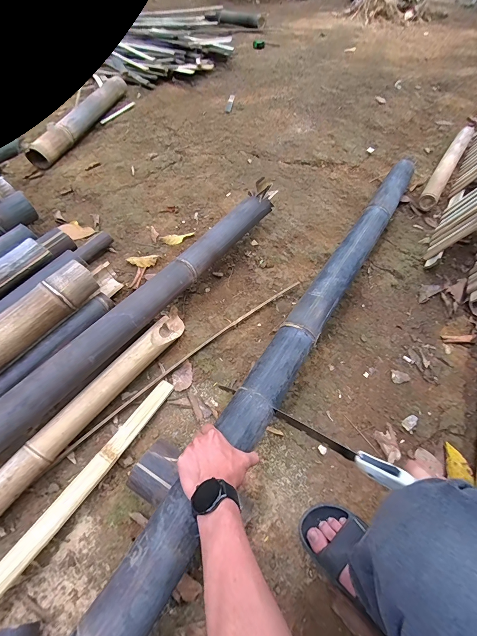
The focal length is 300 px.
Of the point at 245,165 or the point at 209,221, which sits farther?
the point at 245,165

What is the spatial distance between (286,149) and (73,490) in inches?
54.14

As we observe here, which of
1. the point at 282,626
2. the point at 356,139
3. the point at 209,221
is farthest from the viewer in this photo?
the point at 356,139

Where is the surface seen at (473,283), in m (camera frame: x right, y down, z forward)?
(0.671, -0.099, 0.857)

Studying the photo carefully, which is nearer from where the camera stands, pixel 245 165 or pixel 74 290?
pixel 74 290

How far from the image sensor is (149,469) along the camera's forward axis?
20.06 inches

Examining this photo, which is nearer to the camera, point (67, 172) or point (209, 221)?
point (209, 221)

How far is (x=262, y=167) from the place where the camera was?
1.21 metres

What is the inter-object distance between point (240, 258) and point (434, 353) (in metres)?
0.59

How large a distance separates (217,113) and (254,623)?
5.790ft

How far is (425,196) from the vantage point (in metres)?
1.04

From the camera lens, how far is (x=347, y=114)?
1499 mm

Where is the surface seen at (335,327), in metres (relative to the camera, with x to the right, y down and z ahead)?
(0.263, 0.025, 0.812)

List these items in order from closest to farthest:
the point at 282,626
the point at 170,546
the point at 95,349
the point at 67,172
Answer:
the point at 282,626, the point at 170,546, the point at 95,349, the point at 67,172

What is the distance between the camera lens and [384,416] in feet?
2.28

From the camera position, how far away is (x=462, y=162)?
1.22 metres

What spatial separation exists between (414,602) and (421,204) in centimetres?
117.1

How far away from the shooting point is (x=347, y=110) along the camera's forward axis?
152.5 centimetres

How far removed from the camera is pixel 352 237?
81.8 centimetres

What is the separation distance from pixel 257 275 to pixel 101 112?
131.8cm

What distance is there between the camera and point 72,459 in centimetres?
61.8

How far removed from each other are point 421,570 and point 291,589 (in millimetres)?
462

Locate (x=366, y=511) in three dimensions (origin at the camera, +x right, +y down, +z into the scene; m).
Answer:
(0.251, 0.380, 0.588)
